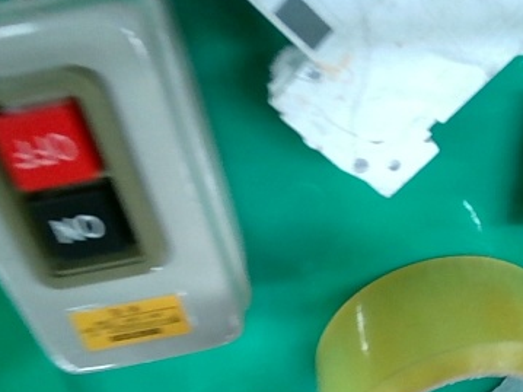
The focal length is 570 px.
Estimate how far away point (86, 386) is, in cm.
23.4
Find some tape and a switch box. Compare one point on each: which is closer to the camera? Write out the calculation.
Tape: pixel (452, 359), depth ≈ 18.4 cm
Switch box: pixel (51, 114), depth ≈ 12.1 cm
Comparison: 12.1 < 18.4
Closer: switch box
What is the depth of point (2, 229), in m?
0.134
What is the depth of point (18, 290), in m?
0.145
